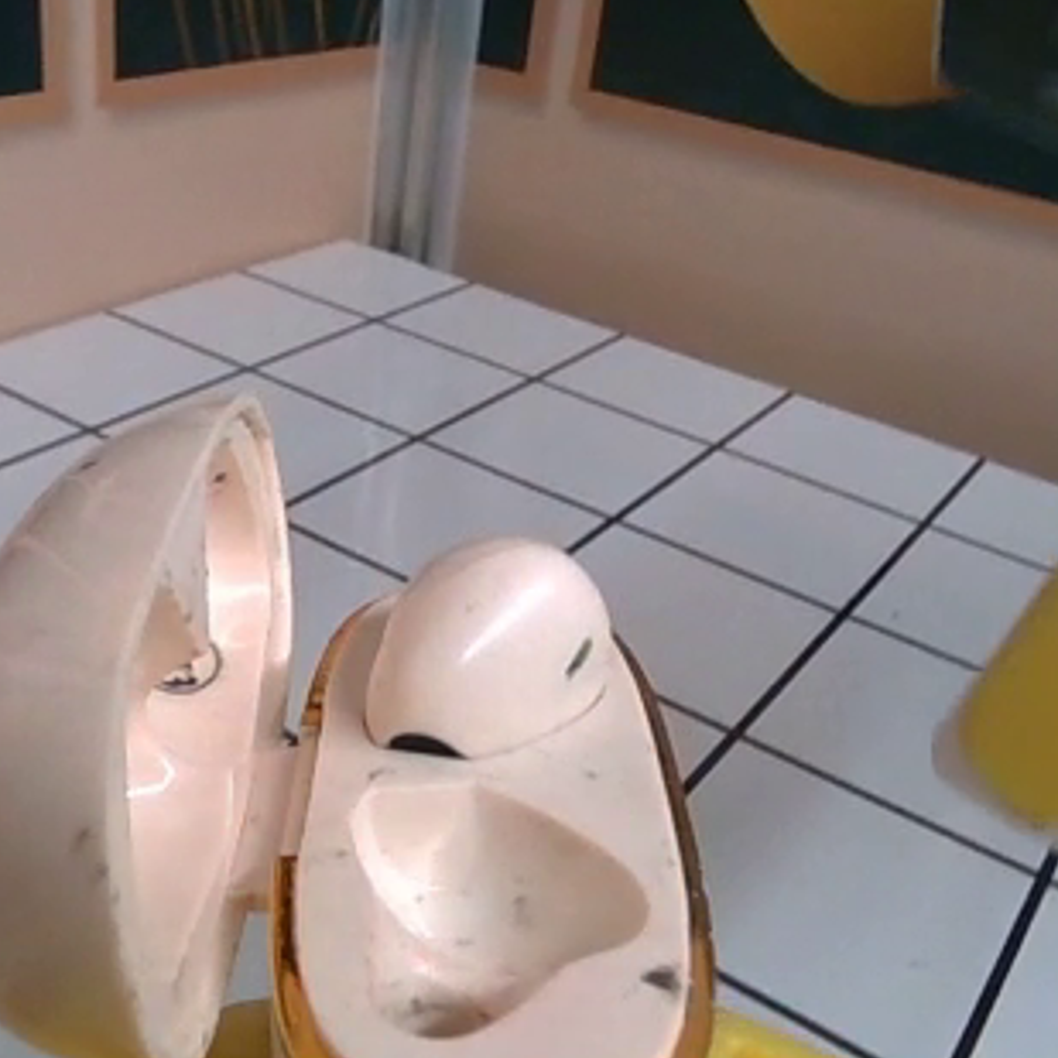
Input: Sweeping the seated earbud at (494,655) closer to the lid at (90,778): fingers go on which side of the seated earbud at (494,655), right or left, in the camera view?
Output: right
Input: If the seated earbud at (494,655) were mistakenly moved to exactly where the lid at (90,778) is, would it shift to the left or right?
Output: left
